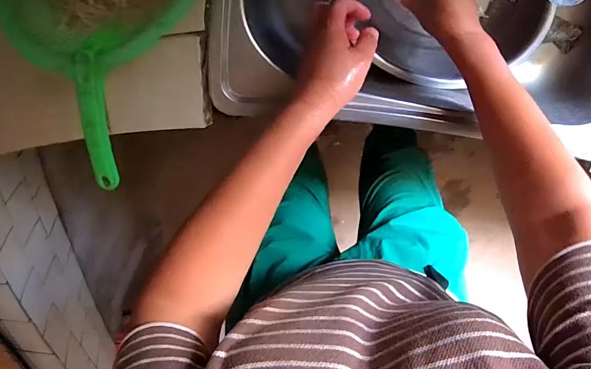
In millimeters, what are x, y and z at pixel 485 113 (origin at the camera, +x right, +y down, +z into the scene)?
(176, -74, 332)

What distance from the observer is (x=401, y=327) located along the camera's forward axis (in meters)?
0.26

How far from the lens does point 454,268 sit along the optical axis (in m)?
0.56

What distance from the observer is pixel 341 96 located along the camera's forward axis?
0.34m

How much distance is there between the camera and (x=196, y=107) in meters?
0.40

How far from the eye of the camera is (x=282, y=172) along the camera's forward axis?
340 millimetres

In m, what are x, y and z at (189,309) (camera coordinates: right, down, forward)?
(-0.089, 0.097, 0.293)

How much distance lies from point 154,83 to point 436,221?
484 millimetres

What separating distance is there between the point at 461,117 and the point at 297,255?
328mm

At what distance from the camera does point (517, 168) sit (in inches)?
11.62

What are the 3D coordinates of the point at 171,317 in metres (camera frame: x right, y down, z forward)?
(-0.103, 0.101, 0.286)

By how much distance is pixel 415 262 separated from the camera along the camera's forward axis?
0.54 meters

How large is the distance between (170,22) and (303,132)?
150 mm

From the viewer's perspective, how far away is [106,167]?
1.120 ft

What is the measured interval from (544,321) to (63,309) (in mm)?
907

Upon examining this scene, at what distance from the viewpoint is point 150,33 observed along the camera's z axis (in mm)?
277
